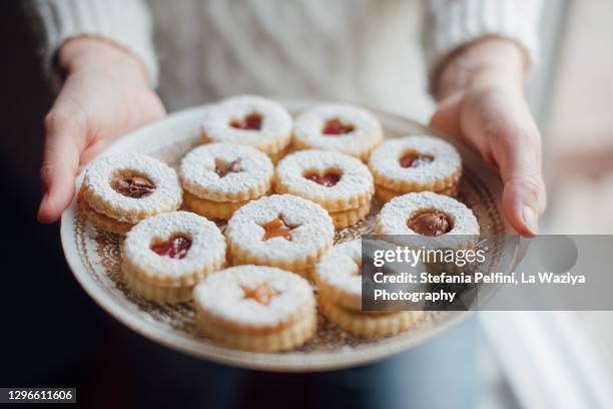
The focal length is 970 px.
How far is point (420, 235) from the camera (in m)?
0.54
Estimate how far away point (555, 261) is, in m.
0.55
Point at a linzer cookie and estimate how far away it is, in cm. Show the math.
Location: (255, 309)
Edges: (194, 302), (316, 315)
Apparent size = √((316 - 194)² + (315 - 302)²) = 123 px
Real size ≈ 6.2 cm
Distance from the camera = focal length · real size / apparent size = 970 · 6.2 / 123 = 48.9 cm
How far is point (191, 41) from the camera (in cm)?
69.2
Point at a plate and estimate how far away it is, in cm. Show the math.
Location: (177, 317)
Edges: (69, 265), (518, 261)
Apparent size = √((518 - 69)² + (265 - 261)²) = 449 px
Real size ≈ 23.9 cm
Distance from the camera = focal length · real size / apparent size = 970 · 23.9 / 449 = 51.6 cm
